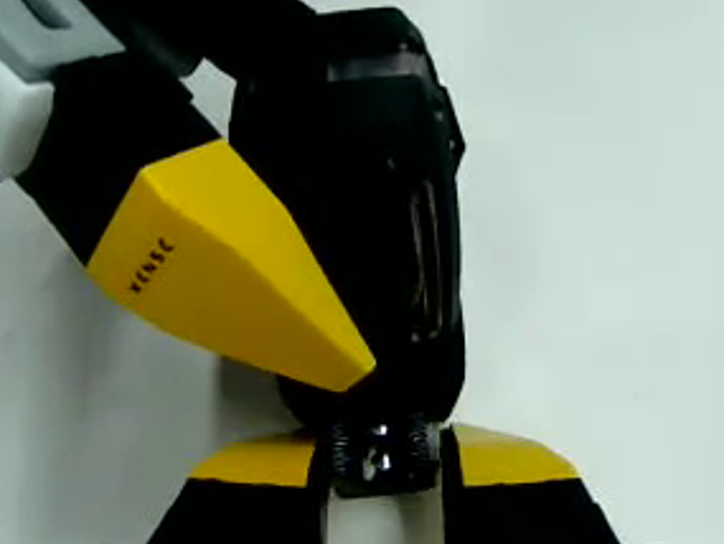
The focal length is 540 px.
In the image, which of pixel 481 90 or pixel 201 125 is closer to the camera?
pixel 201 125

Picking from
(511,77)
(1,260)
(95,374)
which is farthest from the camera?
(511,77)

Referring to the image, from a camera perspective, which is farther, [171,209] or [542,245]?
[542,245]

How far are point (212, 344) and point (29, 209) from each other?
17.7cm

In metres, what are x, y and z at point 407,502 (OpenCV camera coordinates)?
(0.011, 0.059, 0.129)

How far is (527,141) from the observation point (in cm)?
20.1

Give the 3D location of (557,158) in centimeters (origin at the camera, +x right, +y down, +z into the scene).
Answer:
(7.5, -4.1, 19.3)

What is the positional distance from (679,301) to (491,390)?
69 mm

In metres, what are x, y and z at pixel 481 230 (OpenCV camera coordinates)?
(0.040, -0.014, 0.178)

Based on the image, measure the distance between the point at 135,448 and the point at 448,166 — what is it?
0.119 m

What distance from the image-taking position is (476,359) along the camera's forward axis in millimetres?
151

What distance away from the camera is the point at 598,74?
0.724 ft

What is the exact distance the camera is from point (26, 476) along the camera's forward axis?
0.138 m

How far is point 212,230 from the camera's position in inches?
2.95

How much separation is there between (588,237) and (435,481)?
97 mm

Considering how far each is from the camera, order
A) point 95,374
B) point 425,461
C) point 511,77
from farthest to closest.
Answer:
point 511,77 > point 95,374 > point 425,461

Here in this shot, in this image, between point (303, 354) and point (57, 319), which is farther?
point (57, 319)

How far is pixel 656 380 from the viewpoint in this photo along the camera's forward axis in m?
0.139

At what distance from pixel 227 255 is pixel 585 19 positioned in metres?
0.261

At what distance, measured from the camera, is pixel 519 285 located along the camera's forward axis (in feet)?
0.537

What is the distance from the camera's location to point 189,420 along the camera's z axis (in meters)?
0.148

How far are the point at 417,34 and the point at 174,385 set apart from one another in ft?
0.395

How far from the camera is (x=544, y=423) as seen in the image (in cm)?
13.7
